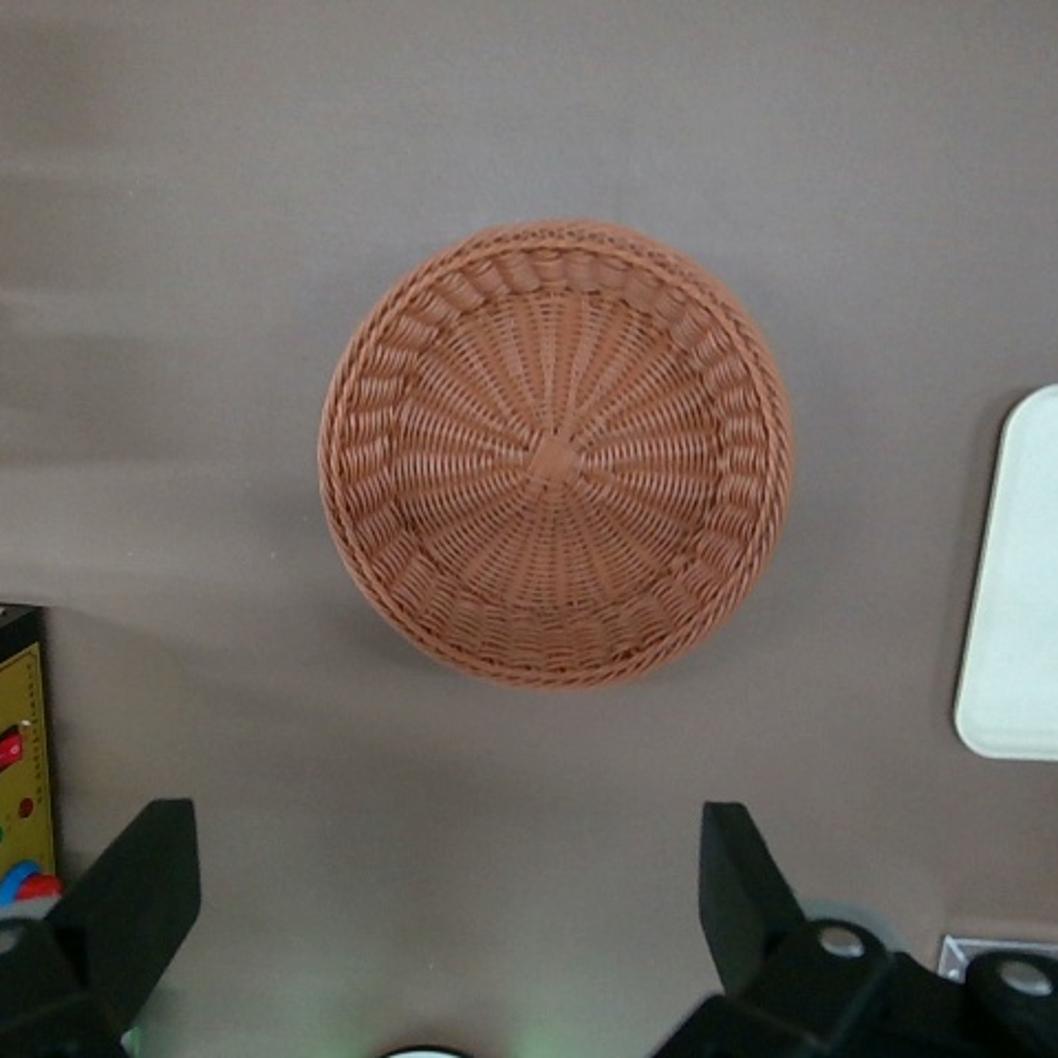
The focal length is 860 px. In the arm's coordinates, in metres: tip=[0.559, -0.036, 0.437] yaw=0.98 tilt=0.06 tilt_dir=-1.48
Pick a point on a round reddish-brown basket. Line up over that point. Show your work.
Round reddish-brown basket: pixel (554, 450)
Where the gripper would land: (527, 490)
Error right in the picture ≈ 0.018 m
Error up in the picture ≈ 0.027 m
Picture right, in the arm's axes = (cos(yaw), sin(yaw)) = (cos(0.98), sin(0.98)) = (0.557, 0.830)
Picture up, in the arm's axes = (-sin(yaw), cos(yaw)) = (-0.830, 0.557)
Move = error right · picture right + error up · picture up = 0.018 · (0.557, 0.830) + 0.027 · (-0.830, 0.557) = (-0.012, 0.030) m
New position = tip + move = (0.559, -0.036) + (-0.012, 0.030) = (0.547, -0.006) m
Distance to move = √((-0.012)² + 0.030²) = 0.032 m
Already lined up (within 0.02 m)? 0.032 ≥ 0.02, so no
